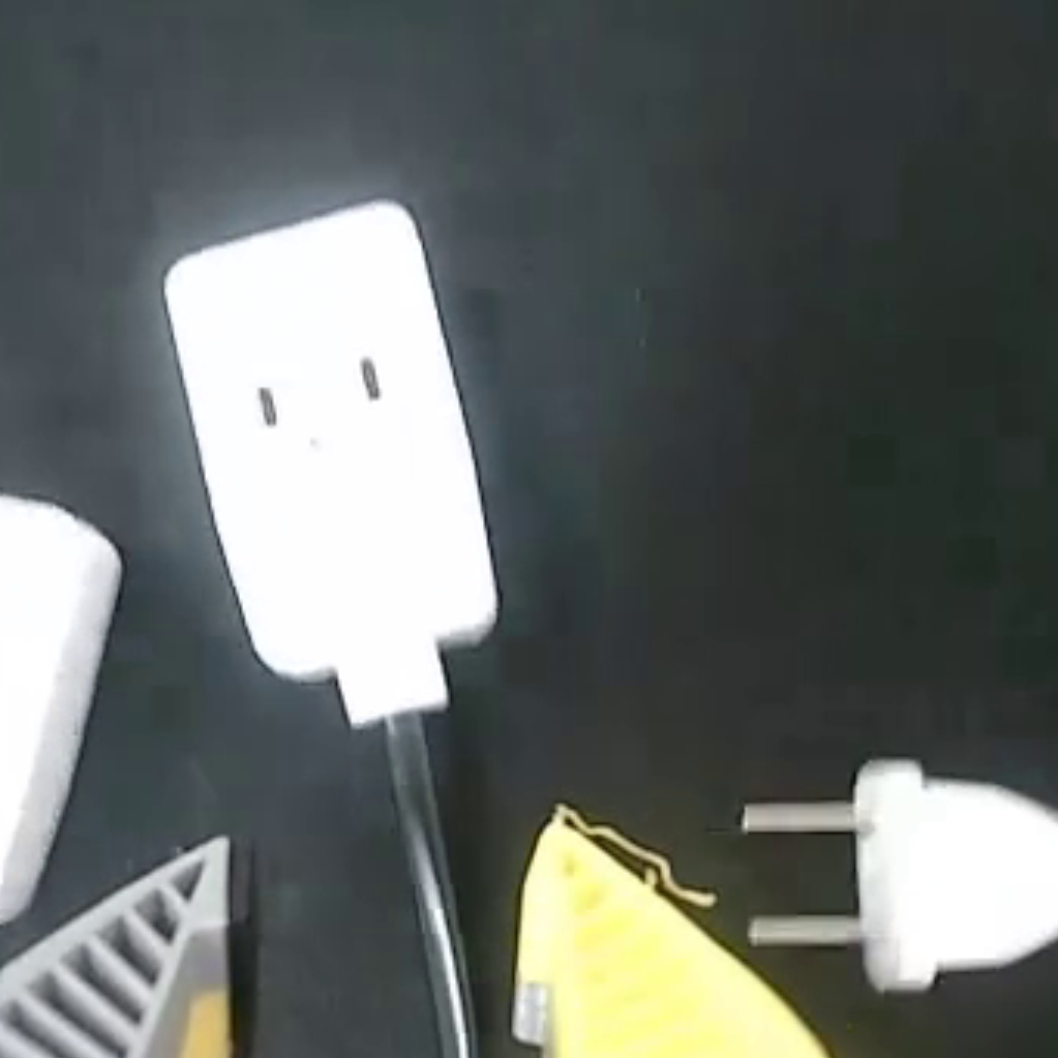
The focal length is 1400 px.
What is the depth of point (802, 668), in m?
0.19
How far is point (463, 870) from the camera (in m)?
0.18
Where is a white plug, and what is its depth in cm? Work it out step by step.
Pixel: (975, 873)
Edges: (994, 786), (994, 966)
Size in the image = 966 - 786 = 180 px
Real size ≈ 2.2 cm
Distance from the camera = focal length * real size / size in the image = 1400 * 2.2 / 180 = 17.1 cm
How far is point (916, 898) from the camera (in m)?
0.17
